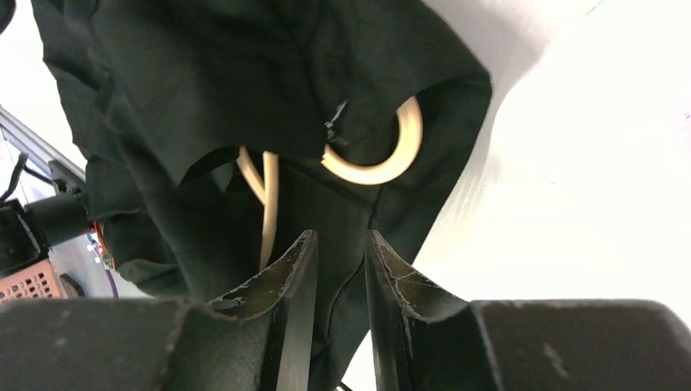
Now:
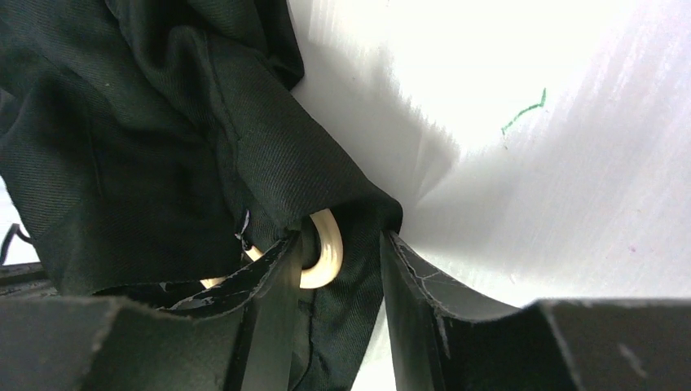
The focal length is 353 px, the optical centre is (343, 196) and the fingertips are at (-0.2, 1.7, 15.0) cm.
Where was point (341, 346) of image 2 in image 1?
[400, 239]
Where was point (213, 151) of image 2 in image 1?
[302, 46]
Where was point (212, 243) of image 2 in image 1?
[300, 129]
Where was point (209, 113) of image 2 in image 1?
[307, 8]
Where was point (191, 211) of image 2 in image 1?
[287, 98]
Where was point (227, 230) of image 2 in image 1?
[317, 119]
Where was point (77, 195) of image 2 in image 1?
[188, 65]
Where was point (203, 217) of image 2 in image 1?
[297, 106]
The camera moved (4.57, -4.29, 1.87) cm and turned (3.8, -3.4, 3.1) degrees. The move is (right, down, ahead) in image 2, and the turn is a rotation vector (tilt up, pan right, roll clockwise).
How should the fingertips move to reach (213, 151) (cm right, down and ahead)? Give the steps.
Match in image 1: (302, 46)
Lens distortion: small
With the camera's turn undone = (302, 46) rotated by (-3.8, 3.4, -3.1) degrees = (317, 75)
Shift in x = 317 - 213 = 104 px
Pixels from centre = 317 - 343 = -26 px
Depth = (focal length * move right - pixels from centre * move ahead) / shift = (353 * 4.57 - (-26) * 1.87) / 104 = (1613.21 - (-48.62)) / 104 = 1661.83 / 104 = 16.0 cm
Right of the camera = (x - centre x) * depth / focal length = (213 - 343) * 16.0 / 353 = -5.9 cm
Down from the camera = (y - centre y) * depth / focal length = (151 - 196) * 16.0 / 353 = -2.0 cm
From the fingertips = (right, down, depth) - fingertips = (-5.9, -2.0, 16.0) - (-0.2, 1.7, 15.0) = (-5.7, -3.7, 1.0) cm
If I closed now, would that point be between the fingertips? no
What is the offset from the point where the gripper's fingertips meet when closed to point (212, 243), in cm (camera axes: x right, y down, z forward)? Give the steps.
Match in image 1: (300, 129)
Lens distortion: small
With the camera's turn undone = (300, 129) rotated by (-3.8, 3.4, -3.1) degrees = (319, 155)
Shift in x = 319 - 212 = 107 px
Pixels from centre = 319 - 343 = -24 px
Depth = (focal length * move right - pixels from centre * move ahead) / shift = (353 * 4.57 - (-24) * 1.87) / 107 = (1613.21 - (-44.88)) / 107 = 1658.09 / 107 = 15.5 cm
Right of the camera = (x - centre x) * depth / focal length = (212 - 343) * 15.5 / 353 = -5.8 cm
Down from the camera = (y - centre y) * depth / focal length = (243 - 196) * 15.5 / 353 = 2.1 cm
From the fingertips = (right, down, depth) - fingertips = (-5.8, 2.1, 15.5) - (-0.2, 1.7, 15.0) = (-5.6, 0.4, 0.5) cm
If I closed now, would that point be between the fingertips? no
